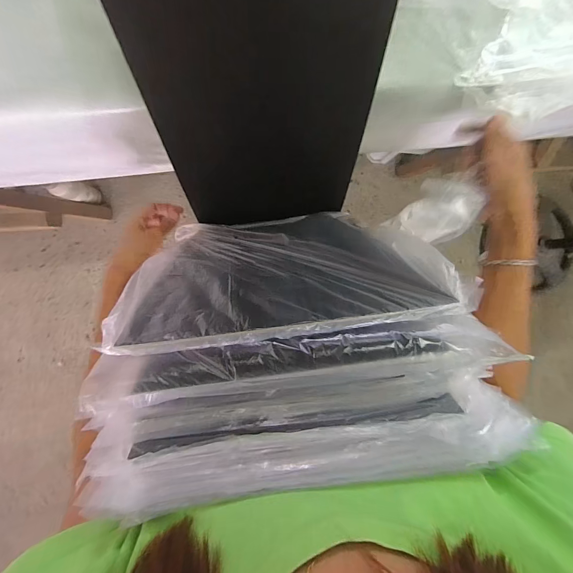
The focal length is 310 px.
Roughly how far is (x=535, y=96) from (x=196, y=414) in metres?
0.515

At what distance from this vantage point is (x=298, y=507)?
20.0 cm

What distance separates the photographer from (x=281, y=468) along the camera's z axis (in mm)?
224

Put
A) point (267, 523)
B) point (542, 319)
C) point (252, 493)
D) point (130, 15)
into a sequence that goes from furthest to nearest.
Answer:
point (542, 319), point (130, 15), point (252, 493), point (267, 523)

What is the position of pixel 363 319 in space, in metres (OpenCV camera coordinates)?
(0.056, 0.024, 0.231)

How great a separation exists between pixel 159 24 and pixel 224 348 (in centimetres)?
34.3

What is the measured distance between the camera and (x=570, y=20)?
0.359m

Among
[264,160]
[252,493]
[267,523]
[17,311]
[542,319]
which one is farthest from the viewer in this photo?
[542,319]

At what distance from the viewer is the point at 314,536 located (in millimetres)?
183

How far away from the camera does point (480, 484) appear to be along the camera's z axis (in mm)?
216

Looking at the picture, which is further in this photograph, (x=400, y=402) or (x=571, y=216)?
(x=571, y=216)

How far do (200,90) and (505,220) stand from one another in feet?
1.310

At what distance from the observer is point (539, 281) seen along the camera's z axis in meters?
1.199

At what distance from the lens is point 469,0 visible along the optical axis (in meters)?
0.362

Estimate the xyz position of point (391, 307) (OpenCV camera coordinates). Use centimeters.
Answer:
(8.0, 1.6, 24.0)

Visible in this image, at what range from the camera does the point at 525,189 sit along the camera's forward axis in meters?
0.359

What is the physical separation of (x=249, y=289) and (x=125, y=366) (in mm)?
117

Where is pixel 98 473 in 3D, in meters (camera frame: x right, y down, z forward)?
(-0.132, 0.131, 0.221)

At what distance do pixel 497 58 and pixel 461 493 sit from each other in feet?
1.481

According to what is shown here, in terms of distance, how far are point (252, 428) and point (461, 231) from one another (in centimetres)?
34.6

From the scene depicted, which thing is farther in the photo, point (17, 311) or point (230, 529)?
point (17, 311)

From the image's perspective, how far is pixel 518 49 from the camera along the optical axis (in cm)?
36.3

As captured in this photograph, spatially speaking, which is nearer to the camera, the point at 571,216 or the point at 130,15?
the point at 130,15
